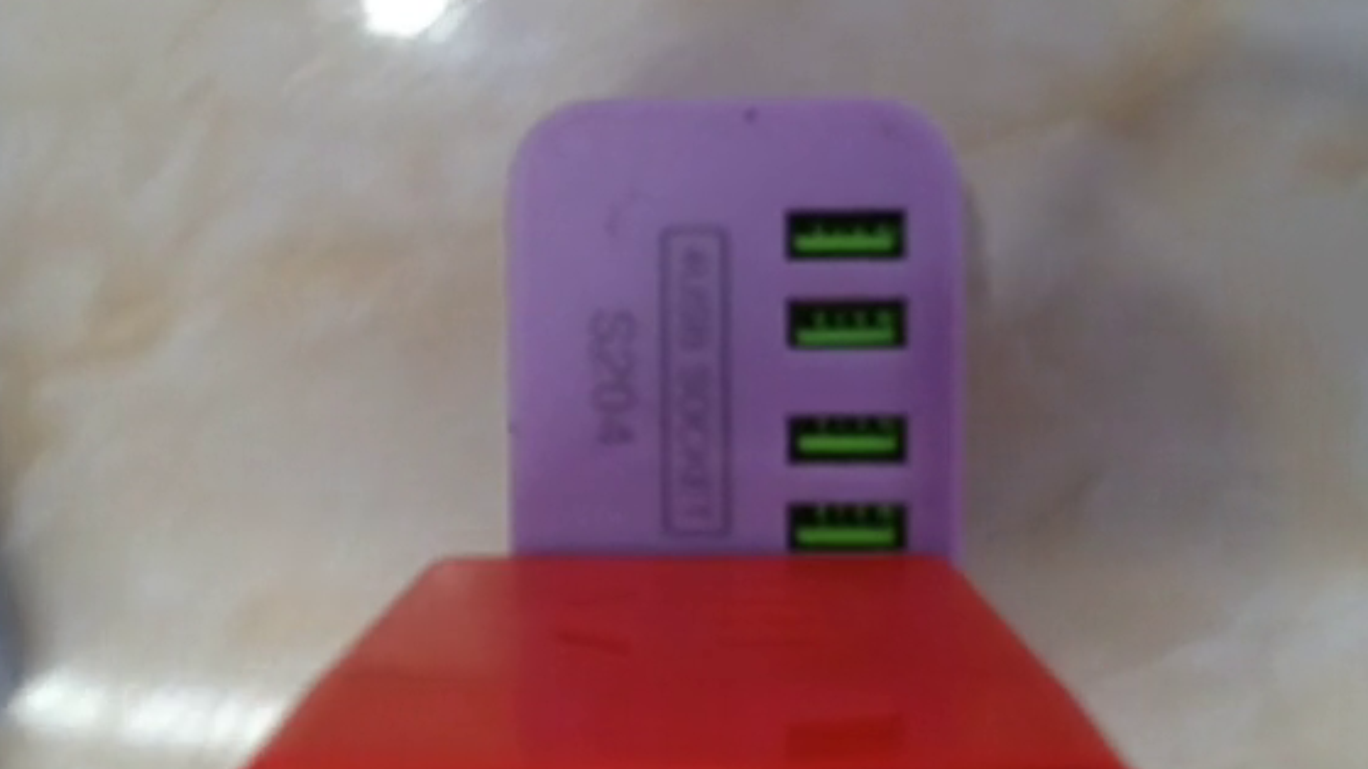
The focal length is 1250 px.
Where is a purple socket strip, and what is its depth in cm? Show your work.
Pixel: (735, 322)
Edges: (509, 325), (959, 331)
Span in the image = √((959 − 509)² + (331 − 325)²) = 450 px
True span ≈ 4.8 cm
Depth = focal length × true span ÷ span in the image = 1250 × 4.8 ÷ 450 = 13.3 cm
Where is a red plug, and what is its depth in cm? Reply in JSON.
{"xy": [696, 723], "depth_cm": 7.8}
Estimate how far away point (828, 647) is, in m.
0.10
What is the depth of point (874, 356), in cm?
13.1
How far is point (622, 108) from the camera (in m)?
0.13
